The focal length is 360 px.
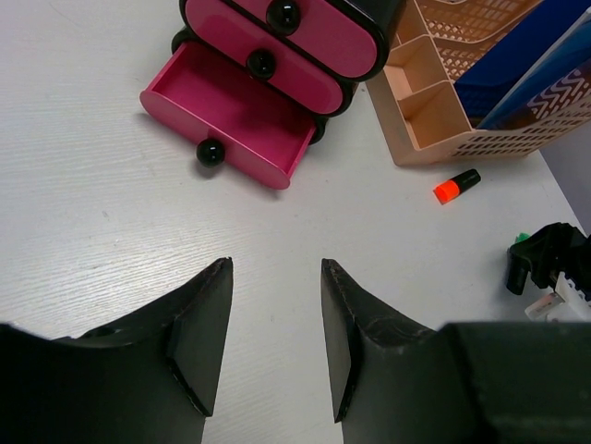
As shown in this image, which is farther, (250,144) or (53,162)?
(250,144)

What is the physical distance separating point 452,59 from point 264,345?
551 millimetres

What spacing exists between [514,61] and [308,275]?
384 millimetres

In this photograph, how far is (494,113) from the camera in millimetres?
493

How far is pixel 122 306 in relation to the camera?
1.041ft

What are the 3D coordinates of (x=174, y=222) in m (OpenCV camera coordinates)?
(-0.115, -0.003, 0.363)

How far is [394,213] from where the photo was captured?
489mm

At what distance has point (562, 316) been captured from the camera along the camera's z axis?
15.85 inches

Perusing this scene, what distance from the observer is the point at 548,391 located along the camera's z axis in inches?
1.20

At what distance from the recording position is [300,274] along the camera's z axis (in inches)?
15.72

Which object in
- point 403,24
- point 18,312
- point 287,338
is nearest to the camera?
point 18,312

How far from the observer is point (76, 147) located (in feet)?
1.151

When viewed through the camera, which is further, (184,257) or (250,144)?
(250,144)

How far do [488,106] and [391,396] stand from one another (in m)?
0.585

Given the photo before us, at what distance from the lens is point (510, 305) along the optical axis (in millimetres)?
515

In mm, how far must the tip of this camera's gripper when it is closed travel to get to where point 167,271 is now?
225

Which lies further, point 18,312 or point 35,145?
point 35,145

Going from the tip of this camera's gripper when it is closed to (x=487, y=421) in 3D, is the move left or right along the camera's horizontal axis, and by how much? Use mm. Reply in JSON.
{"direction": "right", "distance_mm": 23}

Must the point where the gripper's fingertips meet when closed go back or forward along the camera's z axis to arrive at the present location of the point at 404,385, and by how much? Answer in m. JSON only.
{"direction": "back", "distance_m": 0.097}

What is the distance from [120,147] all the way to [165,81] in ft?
0.275

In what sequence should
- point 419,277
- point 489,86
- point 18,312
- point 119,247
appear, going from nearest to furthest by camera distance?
point 18,312
point 119,247
point 419,277
point 489,86

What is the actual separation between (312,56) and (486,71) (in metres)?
0.280

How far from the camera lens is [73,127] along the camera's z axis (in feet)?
1.169

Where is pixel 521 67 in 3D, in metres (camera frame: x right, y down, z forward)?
(0.306, -0.208, 0.470)

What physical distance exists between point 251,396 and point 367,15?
34.9 cm

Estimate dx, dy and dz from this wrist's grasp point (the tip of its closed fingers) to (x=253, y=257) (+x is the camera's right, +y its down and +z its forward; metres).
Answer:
(-0.032, 0.017, 0.234)

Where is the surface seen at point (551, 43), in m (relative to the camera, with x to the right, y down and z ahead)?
(0.319, -0.221, 0.435)
